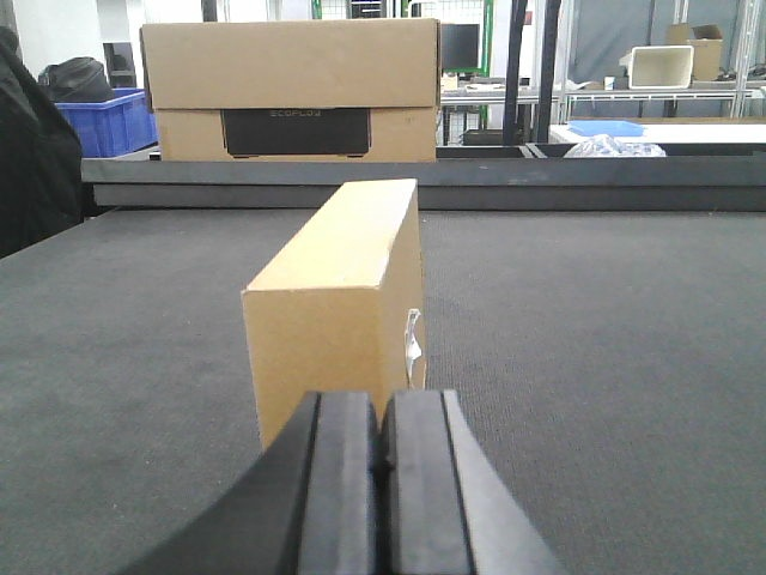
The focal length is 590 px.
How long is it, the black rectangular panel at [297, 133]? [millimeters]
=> ~240 millimeters
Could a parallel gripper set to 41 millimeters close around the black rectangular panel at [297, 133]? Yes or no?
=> no
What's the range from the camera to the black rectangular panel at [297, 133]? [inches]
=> ~38.2 inches
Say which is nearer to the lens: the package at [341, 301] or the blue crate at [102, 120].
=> the package
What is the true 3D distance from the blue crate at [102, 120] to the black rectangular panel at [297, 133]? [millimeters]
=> ~872 millimeters
